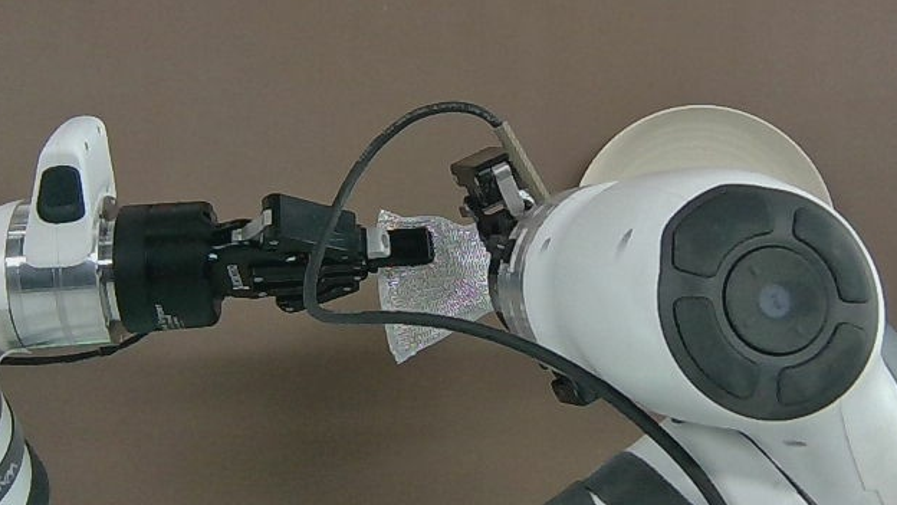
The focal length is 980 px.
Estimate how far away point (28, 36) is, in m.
0.88
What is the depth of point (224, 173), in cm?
86.0
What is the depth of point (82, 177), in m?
0.52
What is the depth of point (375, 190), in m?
0.86
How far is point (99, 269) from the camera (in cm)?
53.9
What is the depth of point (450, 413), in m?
0.84
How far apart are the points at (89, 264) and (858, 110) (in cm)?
63.9
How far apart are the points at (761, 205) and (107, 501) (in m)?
0.71
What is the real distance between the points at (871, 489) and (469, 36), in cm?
62.6
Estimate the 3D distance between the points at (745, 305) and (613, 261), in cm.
4.4
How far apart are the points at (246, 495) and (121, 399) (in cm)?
13.5
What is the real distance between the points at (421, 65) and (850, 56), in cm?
38.1
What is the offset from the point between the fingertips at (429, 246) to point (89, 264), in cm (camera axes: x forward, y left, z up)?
-7.4, 17.6, -0.5
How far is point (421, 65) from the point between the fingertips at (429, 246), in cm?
30.7
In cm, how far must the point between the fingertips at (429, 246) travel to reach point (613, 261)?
30.9
